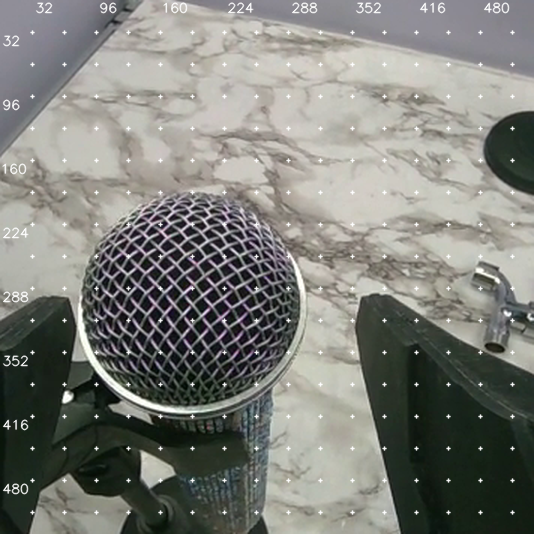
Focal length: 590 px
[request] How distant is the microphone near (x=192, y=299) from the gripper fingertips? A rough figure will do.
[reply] 3 centimeters
